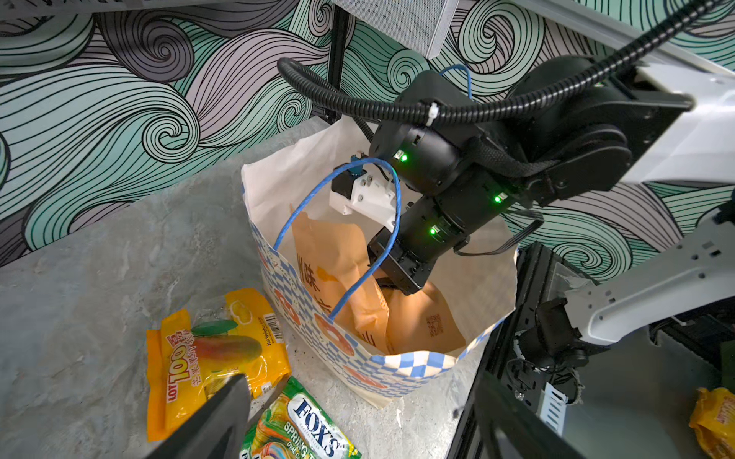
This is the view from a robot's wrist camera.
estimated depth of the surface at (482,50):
56.2 centimetres
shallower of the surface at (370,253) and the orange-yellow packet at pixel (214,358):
The surface at (370,253)
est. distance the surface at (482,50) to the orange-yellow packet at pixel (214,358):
73.3 centimetres
